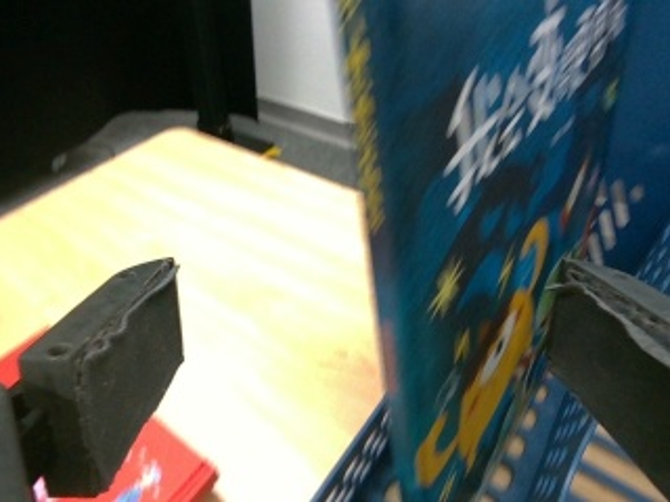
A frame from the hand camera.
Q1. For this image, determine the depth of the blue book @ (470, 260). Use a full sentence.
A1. As far as I can tell, the blue book @ (470, 260) is 14.0 cm from the camera.

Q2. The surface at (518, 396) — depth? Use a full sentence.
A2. The camera is separated from the surface at (518, 396) by 26.2 cm.

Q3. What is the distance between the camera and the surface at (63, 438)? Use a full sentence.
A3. The surface at (63, 438) sits 6.2 cm from the camera.

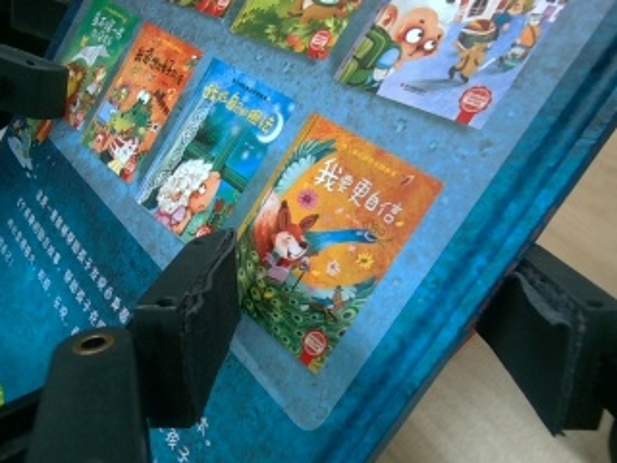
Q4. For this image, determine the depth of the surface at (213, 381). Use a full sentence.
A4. As far as I can tell, the surface at (213, 381) is 8.0 cm from the camera.

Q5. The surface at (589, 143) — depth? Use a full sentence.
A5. The camera is separated from the surface at (589, 143) by 6.7 cm.

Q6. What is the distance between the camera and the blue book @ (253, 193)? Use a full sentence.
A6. The blue book @ (253, 193) sits 10.3 cm from the camera.

